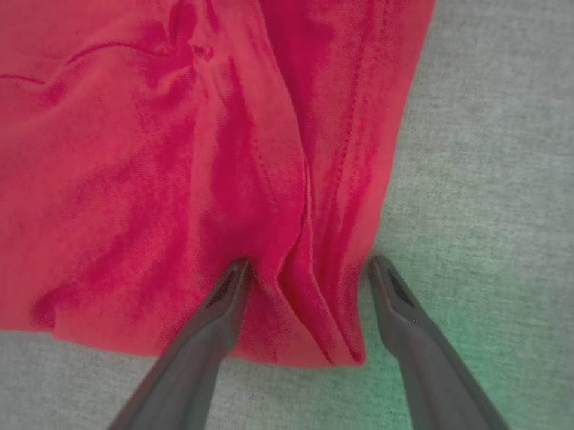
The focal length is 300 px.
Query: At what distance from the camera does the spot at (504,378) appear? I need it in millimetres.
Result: ~87 millimetres.
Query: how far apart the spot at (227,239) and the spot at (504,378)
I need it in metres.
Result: ~0.100 metres.
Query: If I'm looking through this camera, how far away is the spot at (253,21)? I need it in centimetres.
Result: ~9.3 centimetres.
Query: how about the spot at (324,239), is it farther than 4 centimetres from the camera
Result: Yes.
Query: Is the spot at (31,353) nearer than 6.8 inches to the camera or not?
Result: Yes.
